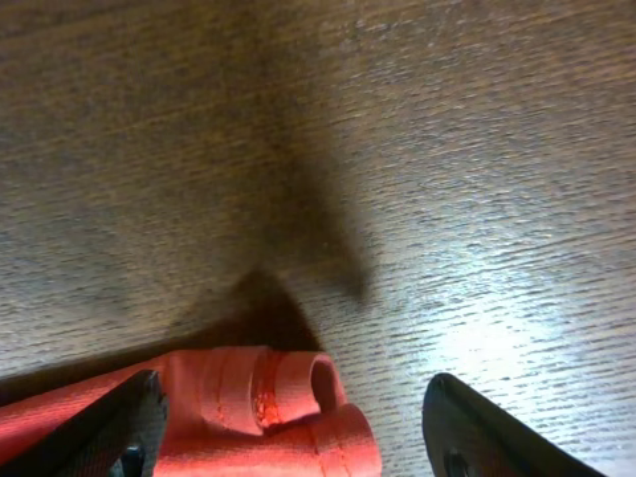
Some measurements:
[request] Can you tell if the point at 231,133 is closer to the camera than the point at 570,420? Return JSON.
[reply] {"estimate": true}
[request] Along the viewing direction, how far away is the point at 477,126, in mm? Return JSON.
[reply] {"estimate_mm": 101}
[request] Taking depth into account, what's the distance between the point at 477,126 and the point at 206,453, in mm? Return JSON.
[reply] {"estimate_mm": 99}
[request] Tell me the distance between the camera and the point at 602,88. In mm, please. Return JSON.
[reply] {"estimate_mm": 101}
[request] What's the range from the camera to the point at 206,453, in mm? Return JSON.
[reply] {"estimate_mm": 99}
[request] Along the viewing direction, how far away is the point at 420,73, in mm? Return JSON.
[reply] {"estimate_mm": 96}
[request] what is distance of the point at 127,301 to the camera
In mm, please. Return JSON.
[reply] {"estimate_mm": 109}
